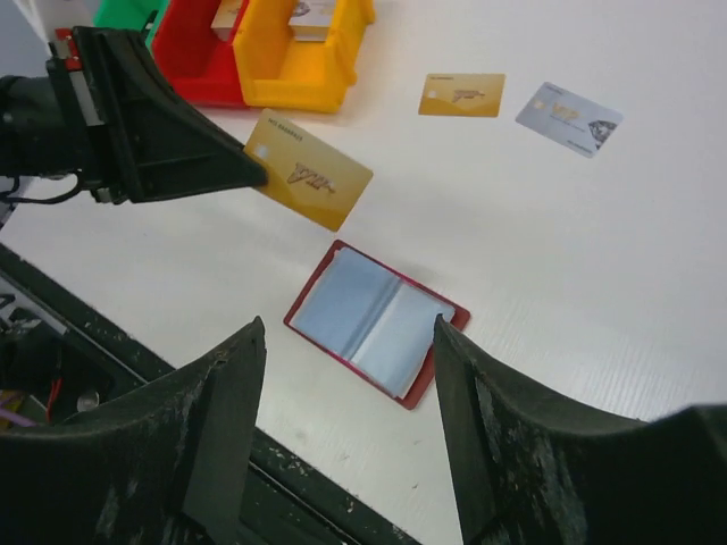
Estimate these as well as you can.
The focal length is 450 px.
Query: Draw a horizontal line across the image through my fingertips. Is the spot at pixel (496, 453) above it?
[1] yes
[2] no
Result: 2
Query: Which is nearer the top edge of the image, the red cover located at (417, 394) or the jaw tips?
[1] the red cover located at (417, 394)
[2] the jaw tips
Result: 2
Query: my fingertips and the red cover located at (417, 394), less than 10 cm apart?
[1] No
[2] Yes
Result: 1
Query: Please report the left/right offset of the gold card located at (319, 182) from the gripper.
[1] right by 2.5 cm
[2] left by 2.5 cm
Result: 2
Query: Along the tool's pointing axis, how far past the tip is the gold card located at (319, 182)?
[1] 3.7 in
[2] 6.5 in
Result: 2
